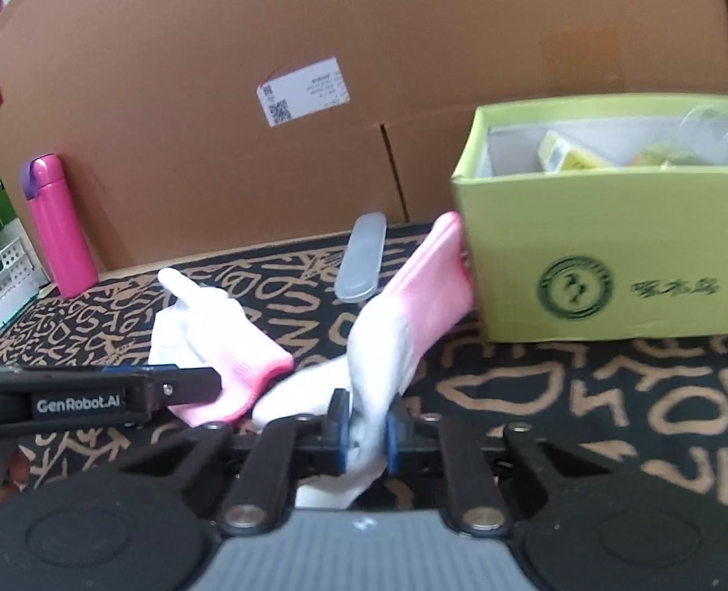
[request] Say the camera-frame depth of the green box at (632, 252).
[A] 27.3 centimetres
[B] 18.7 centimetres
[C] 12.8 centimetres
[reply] [C] 12.8 centimetres
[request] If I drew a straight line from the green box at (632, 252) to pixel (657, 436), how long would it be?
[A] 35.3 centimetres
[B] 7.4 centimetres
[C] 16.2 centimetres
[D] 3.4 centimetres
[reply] [B] 7.4 centimetres
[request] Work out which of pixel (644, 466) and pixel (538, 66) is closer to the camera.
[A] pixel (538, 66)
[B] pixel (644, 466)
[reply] [B] pixel (644, 466)
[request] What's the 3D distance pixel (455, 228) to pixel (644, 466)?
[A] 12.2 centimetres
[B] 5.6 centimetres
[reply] [A] 12.2 centimetres
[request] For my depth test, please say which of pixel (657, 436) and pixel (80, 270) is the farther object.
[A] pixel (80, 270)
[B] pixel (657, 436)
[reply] [A] pixel (80, 270)
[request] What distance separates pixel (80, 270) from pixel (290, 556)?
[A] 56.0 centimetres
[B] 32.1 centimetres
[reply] [A] 56.0 centimetres
